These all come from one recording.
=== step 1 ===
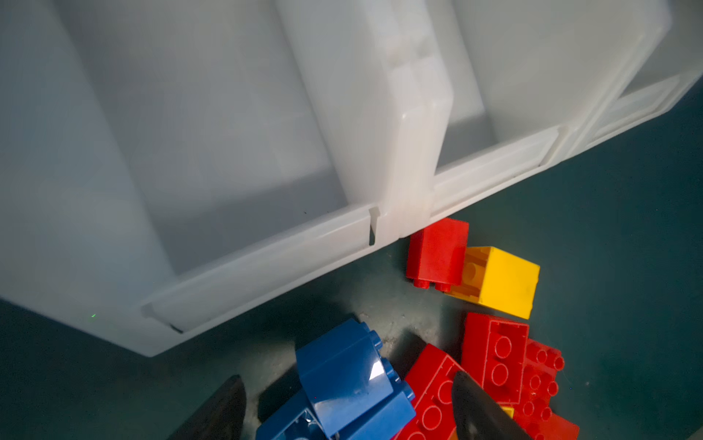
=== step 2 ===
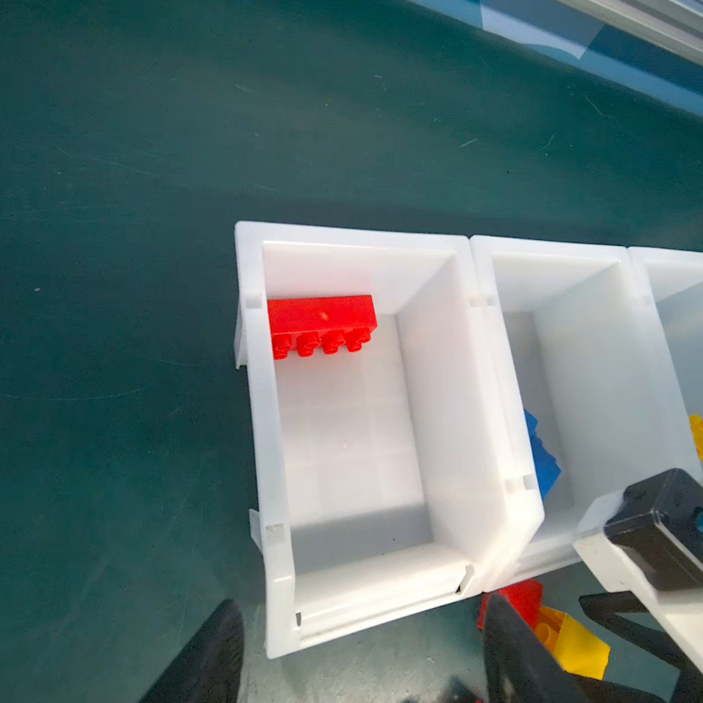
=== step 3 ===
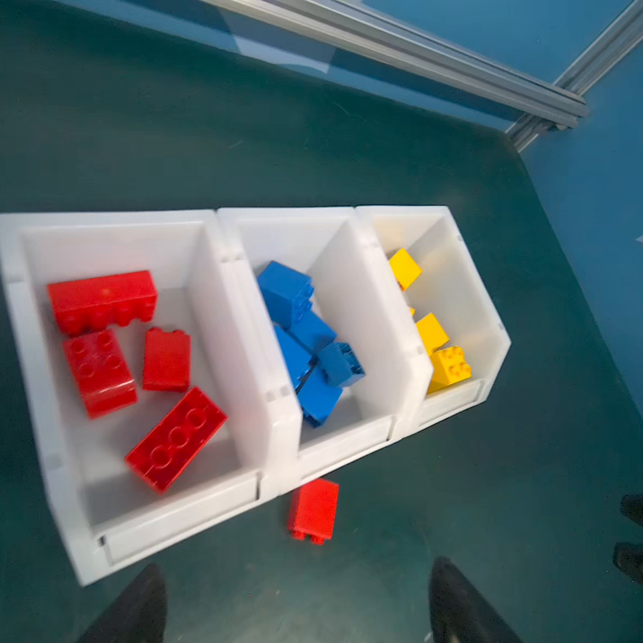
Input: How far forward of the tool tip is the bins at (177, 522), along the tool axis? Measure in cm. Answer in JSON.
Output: {"result_cm": 8.8}
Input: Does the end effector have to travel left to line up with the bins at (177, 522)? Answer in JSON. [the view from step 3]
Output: {"result": true}
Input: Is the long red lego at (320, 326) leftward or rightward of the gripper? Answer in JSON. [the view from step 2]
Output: {"result": "left"}
